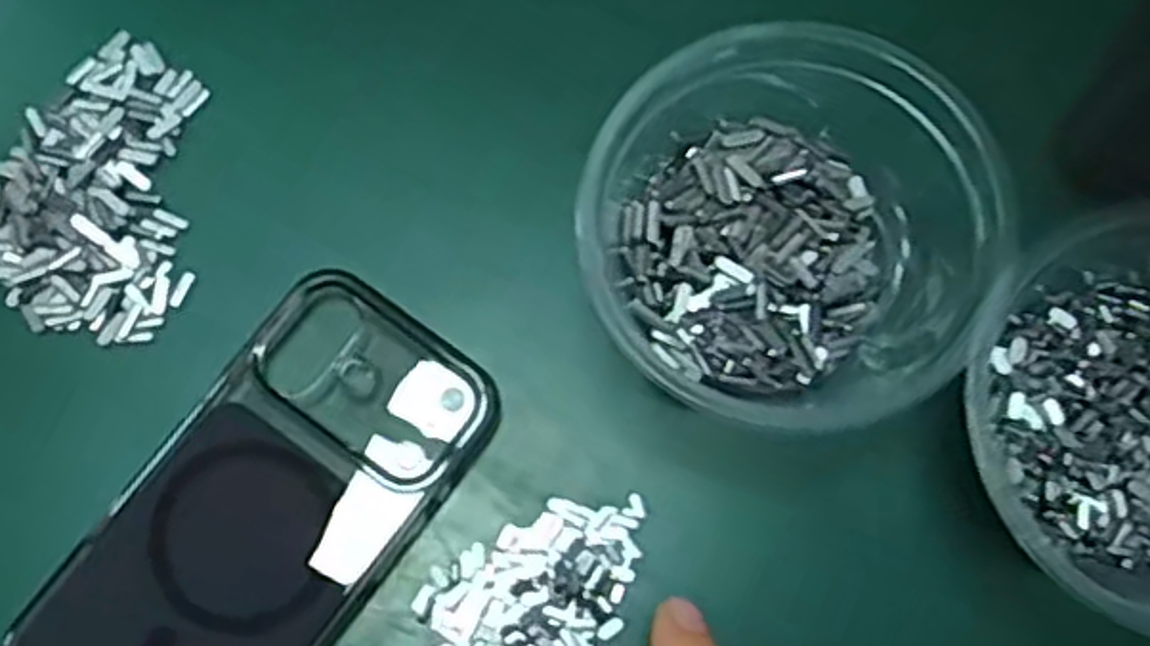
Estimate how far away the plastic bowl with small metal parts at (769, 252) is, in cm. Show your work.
Edges: (574, 227), (1017, 227)
Real size ≈ 12.2 cm
Apparent size = 1017 − 574 = 443 px
Focal length ≈ 1100 px
Depth = focal length × real size / apparent size = 1100 × 12.2 / 443 = 30.3 cm
